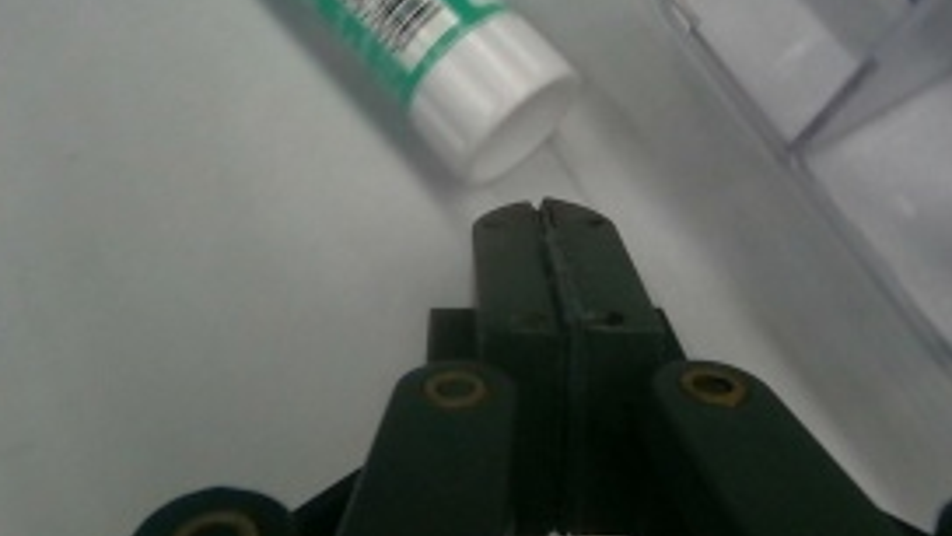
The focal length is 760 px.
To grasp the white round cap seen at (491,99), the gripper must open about 0.025 m.
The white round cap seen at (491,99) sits 0.119 m from the camera.
